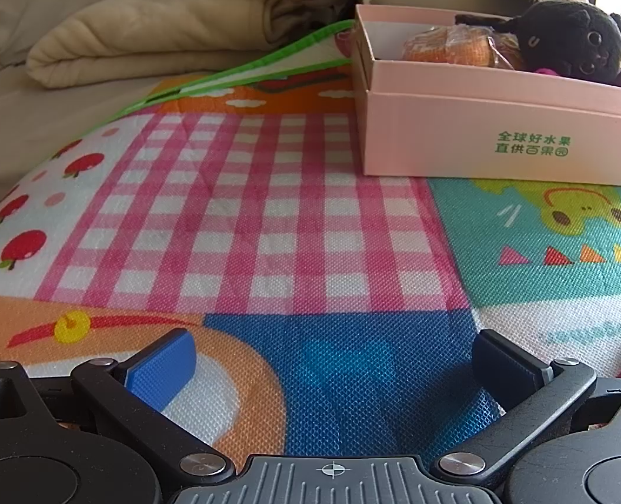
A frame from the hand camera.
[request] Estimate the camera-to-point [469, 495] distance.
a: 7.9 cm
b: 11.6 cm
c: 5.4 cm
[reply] c
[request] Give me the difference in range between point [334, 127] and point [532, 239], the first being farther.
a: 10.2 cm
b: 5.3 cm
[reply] a
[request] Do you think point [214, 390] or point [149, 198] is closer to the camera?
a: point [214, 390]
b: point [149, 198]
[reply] a
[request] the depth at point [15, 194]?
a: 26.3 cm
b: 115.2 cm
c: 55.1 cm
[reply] a
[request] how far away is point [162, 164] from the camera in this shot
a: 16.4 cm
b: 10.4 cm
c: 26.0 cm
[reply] c
